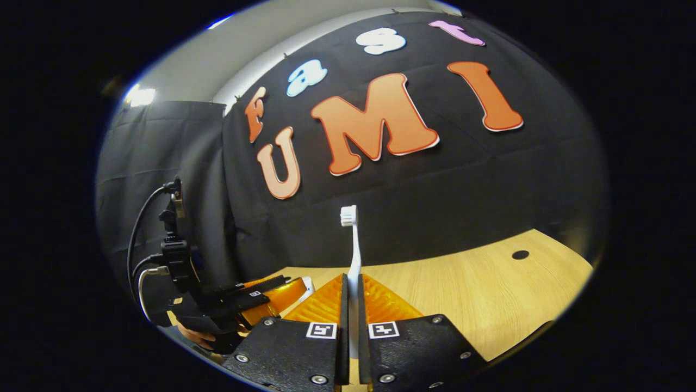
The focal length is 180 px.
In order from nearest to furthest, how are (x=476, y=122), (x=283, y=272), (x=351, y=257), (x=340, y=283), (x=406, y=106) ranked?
(x=340, y=283) → (x=476, y=122) → (x=406, y=106) → (x=351, y=257) → (x=283, y=272)

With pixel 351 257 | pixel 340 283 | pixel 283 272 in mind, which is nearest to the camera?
pixel 340 283

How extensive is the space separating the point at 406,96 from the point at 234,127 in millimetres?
1103

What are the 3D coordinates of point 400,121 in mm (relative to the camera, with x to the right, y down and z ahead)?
(151, -267, 452)

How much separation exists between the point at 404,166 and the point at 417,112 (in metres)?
0.193

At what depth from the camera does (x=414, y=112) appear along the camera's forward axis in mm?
426

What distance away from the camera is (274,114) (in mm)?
718

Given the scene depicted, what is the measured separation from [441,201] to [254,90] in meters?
1.256

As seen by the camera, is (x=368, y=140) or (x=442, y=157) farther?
(x=368, y=140)

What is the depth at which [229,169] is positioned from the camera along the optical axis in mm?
896

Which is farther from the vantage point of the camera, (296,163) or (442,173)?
(296,163)

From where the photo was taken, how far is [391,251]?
1.820ft

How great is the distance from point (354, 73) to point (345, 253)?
2.566 ft

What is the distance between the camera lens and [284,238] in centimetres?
78.7

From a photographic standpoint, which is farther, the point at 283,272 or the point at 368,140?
the point at 283,272

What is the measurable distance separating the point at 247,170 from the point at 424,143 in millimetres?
925

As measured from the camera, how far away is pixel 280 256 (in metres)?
0.835

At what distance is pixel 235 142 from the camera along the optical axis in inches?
35.74

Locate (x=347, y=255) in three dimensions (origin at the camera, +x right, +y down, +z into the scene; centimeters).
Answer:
(-0.7, 23.1, 63.3)

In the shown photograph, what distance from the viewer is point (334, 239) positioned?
2.121 feet

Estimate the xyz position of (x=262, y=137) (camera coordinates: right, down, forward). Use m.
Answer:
(-0.456, -0.380, 0.781)

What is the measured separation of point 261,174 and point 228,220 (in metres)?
0.381

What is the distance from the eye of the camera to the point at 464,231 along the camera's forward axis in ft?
1.427
